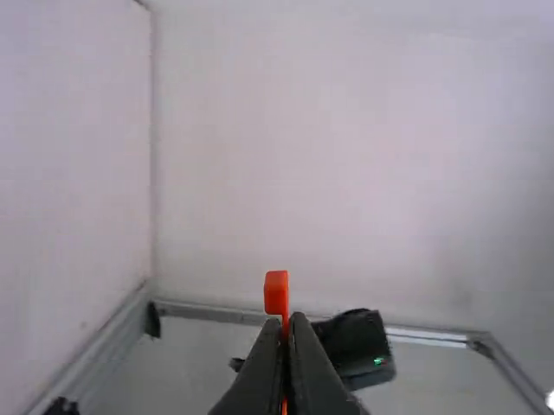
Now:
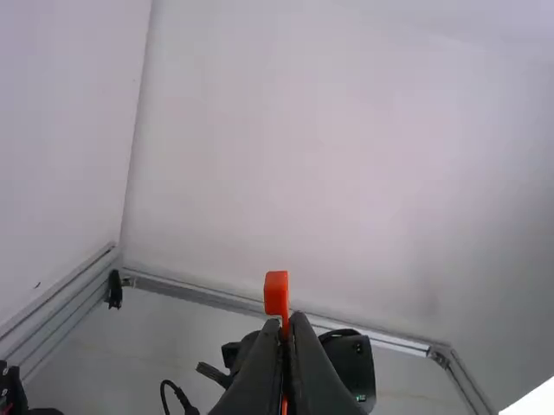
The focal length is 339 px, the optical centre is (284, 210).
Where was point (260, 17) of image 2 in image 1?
[251, 46]
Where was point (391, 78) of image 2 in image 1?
[384, 80]
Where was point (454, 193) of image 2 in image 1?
[466, 180]
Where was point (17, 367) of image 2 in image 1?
[76, 403]
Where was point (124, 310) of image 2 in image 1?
[164, 340]
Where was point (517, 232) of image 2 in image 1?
[538, 209]
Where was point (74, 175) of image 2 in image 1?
[102, 220]
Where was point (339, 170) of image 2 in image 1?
[349, 176]
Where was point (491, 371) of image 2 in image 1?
[538, 355]
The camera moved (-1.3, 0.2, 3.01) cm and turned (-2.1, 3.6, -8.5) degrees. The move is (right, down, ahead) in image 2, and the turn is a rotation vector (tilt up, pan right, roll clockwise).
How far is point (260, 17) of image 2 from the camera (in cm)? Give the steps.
Same point in image 1: (251, 46)
Lens distortion: small
With the camera's turn undone = (251, 46) rotated by (2.1, -3.6, 8.5) degrees = (255, 25)
Disparity in y = 25 − 17 = 8 px, too small to triangulate
Depth ≈ 78.1 cm
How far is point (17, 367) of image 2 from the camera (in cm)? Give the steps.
Same point in image 1: (76, 403)
Lens distortion: small
With the camera's turn undone = (76, 403) rotated by (2.1, -3.6, 8.5) degrees = (23, 360)
Disparity in y = 360 − 367 = -7 px, too small to triangulate
Depth ≈ 53.0 cm
